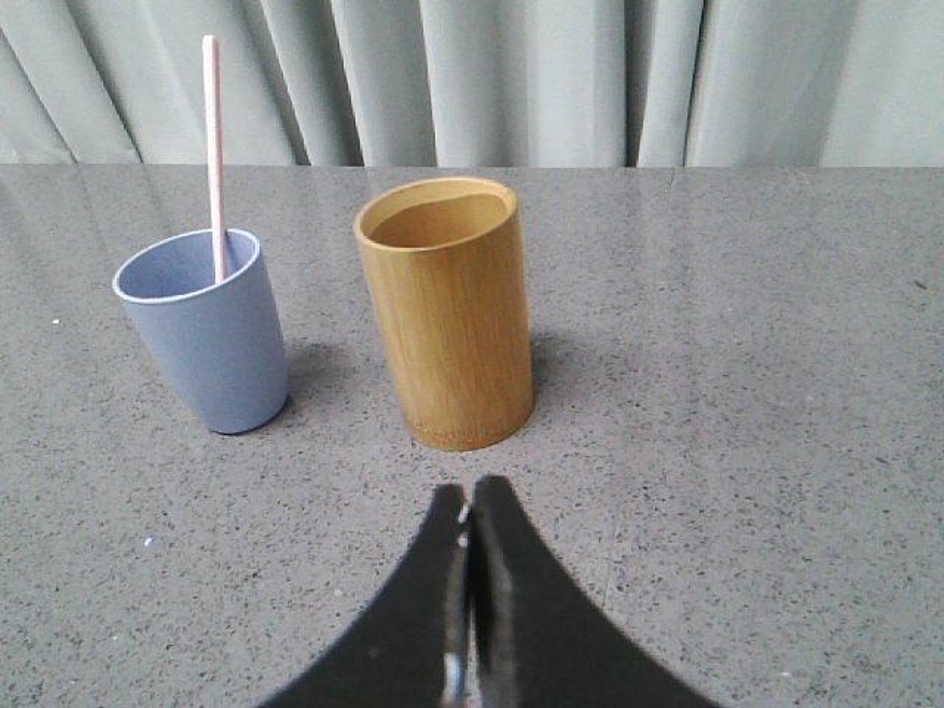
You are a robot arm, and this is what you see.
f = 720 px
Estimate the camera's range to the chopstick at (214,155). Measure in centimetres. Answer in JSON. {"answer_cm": 40.6}
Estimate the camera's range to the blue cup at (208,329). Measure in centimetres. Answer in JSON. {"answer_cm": 37.9}
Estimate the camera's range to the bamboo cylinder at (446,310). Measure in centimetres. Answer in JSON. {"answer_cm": 34.3}
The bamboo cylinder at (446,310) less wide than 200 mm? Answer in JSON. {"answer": true}
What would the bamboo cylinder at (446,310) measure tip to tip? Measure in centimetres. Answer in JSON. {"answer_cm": 14.8}
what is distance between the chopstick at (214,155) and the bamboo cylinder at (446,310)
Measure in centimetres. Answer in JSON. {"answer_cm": 17.0}
